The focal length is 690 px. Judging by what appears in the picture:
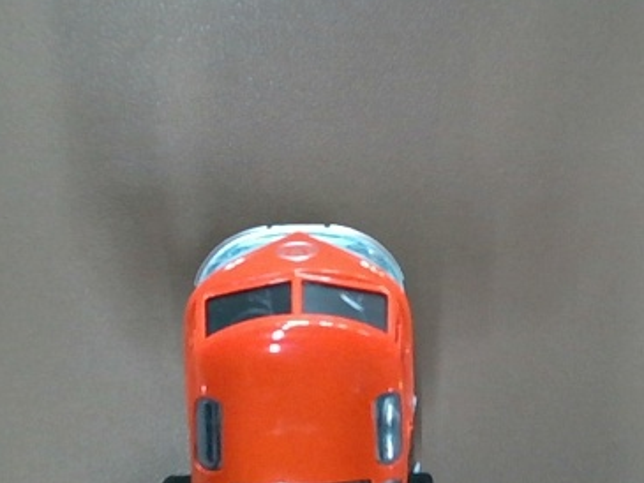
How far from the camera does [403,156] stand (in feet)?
0.55

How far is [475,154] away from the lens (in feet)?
0.55

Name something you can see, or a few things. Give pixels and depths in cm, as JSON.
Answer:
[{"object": "bus", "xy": [300, 386], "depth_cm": 12.6}]

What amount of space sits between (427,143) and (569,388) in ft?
0.25

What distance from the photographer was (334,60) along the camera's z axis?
163mm

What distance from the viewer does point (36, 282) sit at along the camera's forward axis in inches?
6.67

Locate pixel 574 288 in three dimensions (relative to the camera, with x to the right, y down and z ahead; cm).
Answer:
(6.5, 1.2, 17.4)

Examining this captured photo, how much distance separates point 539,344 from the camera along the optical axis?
0.578 feet

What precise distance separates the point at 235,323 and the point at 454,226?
67 mm

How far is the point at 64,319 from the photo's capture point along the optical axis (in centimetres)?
17.1

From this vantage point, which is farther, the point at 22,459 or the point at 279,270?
the point at 22,459

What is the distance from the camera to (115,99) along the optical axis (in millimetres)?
163

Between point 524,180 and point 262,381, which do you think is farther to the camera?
point 524,180

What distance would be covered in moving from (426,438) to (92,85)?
122 millimetres

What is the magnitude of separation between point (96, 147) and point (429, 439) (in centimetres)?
11.2

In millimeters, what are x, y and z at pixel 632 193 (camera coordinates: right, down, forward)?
(79, -12, 171)

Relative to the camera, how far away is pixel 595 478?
0.18 meters
